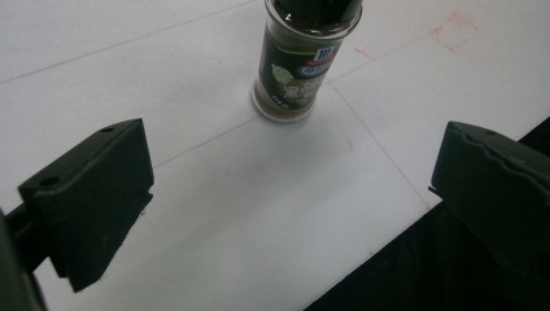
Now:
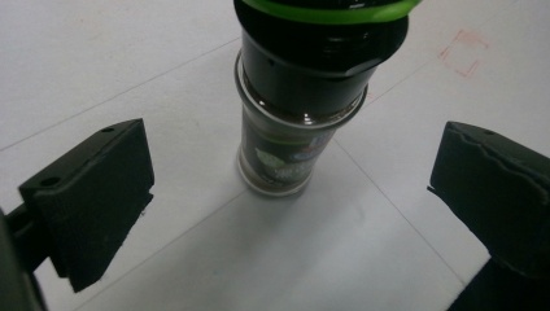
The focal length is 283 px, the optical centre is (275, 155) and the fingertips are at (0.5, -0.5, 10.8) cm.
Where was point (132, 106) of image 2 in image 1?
[167, 43]
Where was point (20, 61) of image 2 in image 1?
out of view
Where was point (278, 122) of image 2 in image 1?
[293, 32]
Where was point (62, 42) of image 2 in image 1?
out of view
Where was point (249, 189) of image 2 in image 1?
[260, 116]
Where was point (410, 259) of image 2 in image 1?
[387, 185]
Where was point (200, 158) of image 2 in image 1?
[221, 88]
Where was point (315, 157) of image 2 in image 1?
[318, 79]
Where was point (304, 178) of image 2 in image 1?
[306, 105]
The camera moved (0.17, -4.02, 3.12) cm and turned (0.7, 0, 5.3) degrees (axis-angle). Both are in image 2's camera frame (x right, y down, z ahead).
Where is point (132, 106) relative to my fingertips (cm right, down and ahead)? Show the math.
In image 1: (167, 43)
Lens distortion: small
With the camera's turn undone = (167, 43) rotated by (-0.7, 0, -5.3) degrees = (158, 57)
Shift in y = 57 - 106 = -49 px
Pixels from centre = 57 - 155 = -98 px
Depth = (focal length * move down - pixels from centre * move ahead) / shift = (283 * (-4.02) - (-98) * 3.12) / (-49) = (-1137.66 - (-305.76)) / (-49) = -831.9 / (-49) = 17.0 cm
Right of the camera = (x - centre x) * depth / focal length = (132 - 275) * 17.0 / 283 = -8.6 cm
Down from the camera = (y - centre y) * depth / focal length = (106 - 155) * 17.0 / 283 = -2.9 cm
From the fingertips = (right, down, depth) - fingertips = (-8.6, -2.9, 17.0) - (0.5, -0.5, 10.8) = (-9.1, -2.4, 6.2) cm
Between the fingers? no
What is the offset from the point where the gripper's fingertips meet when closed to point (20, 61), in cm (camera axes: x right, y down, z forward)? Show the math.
In image 1: out of view, so can't triangulate
Estimated depth ~ 17.0 cm
Right of the camera ~ -15.5 cm
Down from the camera ~ -5.7 cm
From the fingertips = (right, down, depth) - fingertips = (-15.5, -5.7, 17.0) - (0.5, -0.5, 10.8) = (-16.0, -5.2, 6.2) cm
Between the fingers? no
